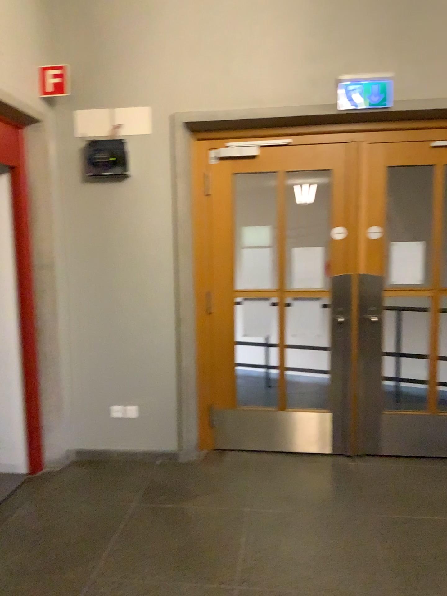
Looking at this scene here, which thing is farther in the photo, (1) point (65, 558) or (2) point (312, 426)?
(2) point (312, 426)

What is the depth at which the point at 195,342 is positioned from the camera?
3.71m

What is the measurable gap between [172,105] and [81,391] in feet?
7.10

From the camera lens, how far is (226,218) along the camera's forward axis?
3.59m

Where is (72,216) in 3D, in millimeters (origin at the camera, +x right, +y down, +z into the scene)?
(-1081, -539, 3566)

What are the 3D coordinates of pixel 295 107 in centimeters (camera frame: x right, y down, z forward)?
(49, -123, 331)

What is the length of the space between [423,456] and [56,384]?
106 inches

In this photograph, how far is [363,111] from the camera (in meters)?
3.23

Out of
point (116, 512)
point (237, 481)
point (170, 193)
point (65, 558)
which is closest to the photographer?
point (65, 558)

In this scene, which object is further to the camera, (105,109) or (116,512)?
(105,109)

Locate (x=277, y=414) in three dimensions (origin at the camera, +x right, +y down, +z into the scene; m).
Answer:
(0.40, 0.91, 3.68)

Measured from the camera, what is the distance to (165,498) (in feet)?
10.0

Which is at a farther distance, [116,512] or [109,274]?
[109,274]

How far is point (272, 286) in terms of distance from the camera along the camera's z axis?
12.0 ft

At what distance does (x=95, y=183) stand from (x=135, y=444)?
193cm

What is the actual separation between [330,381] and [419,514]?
3.51ft

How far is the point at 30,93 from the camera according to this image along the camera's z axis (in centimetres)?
319

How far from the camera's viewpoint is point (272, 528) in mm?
2703

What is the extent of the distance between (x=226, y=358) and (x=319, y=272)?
931 millimetres

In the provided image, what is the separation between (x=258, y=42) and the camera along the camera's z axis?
3.31 meters

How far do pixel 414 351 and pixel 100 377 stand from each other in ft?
9.76

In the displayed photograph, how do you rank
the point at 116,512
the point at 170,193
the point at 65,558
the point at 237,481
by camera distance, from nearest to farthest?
the point at 65,558
the point at 116,512
the point at 237,481
the point at 170,193

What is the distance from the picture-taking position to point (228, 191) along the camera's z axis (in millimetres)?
3578
